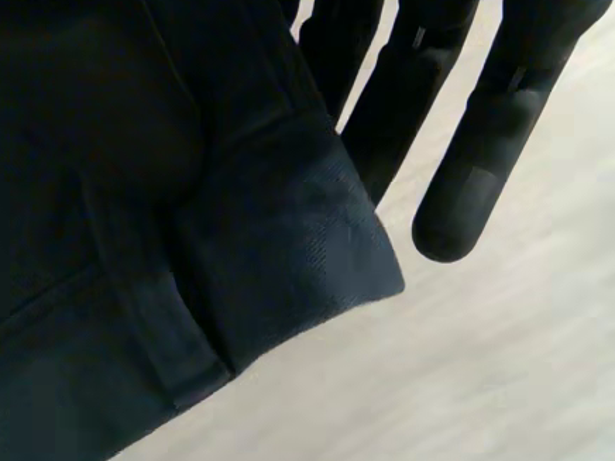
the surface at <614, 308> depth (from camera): 25 in
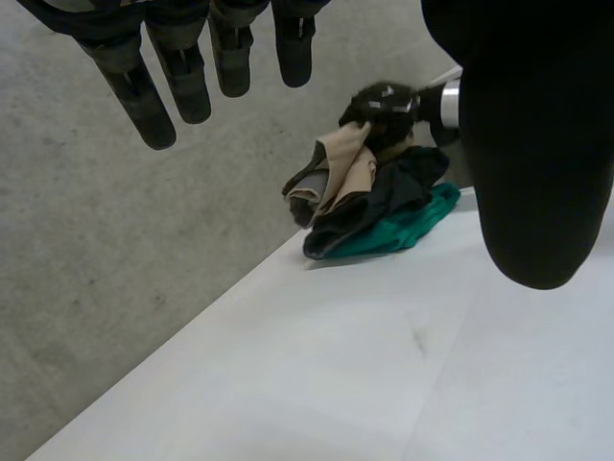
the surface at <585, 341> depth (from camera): 12 in
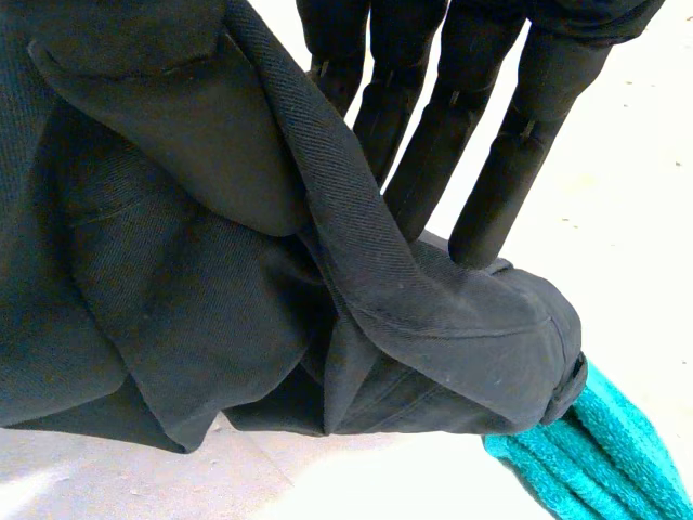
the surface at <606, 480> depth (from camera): 10 in
